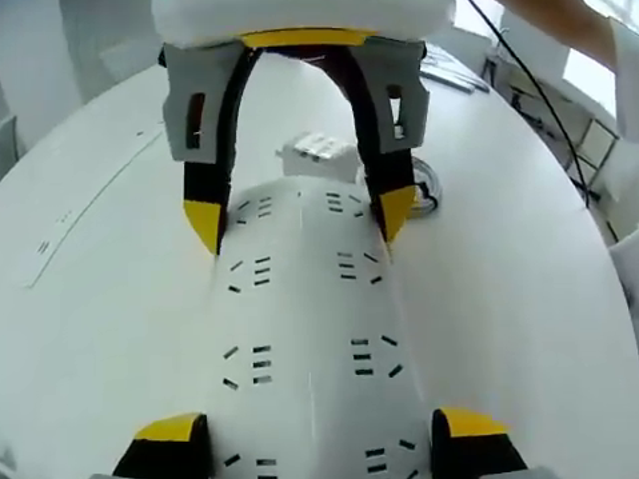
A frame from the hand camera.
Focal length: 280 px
<question>What depth does the camera see the white desk at x=74, y=338 at in inches?</question>
<answer>5.1 in</answer>
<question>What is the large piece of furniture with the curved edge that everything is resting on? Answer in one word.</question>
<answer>Table</answer>
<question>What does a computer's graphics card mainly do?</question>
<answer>It renders images for the display.</answer>
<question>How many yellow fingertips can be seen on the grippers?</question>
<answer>There are four yellow fingertips.</answer>
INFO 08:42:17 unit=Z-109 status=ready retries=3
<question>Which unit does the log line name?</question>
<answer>The log line names unit Z-109.</answer>
<question>Is the separation between the wide white power strip at x=307, y=351 and the camera under 5.3 in? (yes/no)</question>
<answer>yes</answer>
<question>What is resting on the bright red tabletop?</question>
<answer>The tabletop is white, not red.</answer>
<question>Tell me if the spot at pixel x=458, y=99 is farther away than the white charger at x=320, y=151. (yes/no)</question>
<answer>yes</answer>
